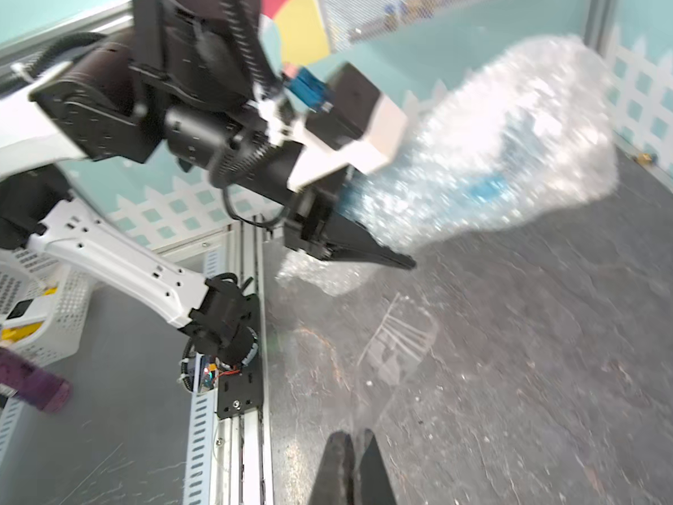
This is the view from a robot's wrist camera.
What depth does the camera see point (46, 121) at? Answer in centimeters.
27.7
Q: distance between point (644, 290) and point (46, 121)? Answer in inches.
27.2
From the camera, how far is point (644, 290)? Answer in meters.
0.511
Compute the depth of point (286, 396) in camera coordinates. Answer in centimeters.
57.4
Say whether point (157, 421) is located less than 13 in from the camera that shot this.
Nope
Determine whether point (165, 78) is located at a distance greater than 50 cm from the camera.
Nope
